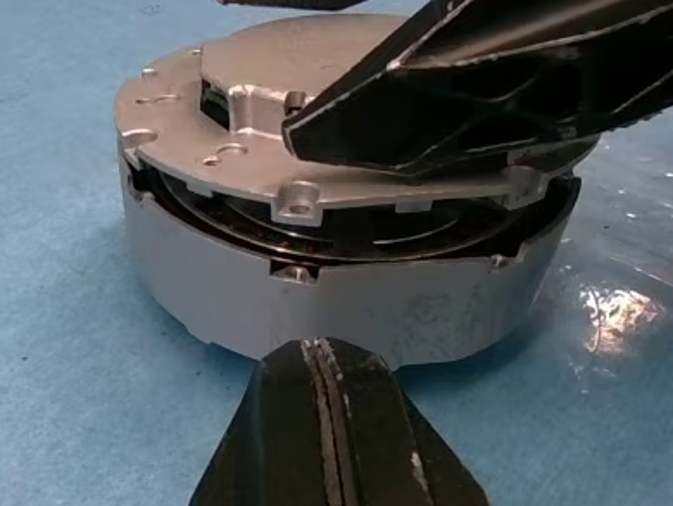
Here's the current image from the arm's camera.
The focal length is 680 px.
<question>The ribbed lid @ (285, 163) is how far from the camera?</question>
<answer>About 11.6 cm</answer>
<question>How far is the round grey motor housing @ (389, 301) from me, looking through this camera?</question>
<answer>About 11.8 cm</answer>
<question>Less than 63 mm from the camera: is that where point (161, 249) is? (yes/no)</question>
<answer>No</answer>
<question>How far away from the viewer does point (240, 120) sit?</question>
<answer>About 12.4 cm</answer>
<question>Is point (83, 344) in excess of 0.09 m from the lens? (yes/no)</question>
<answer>Yes</answer>
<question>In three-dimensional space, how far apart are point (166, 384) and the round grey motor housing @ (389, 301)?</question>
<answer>About 4.8 cm</answer>
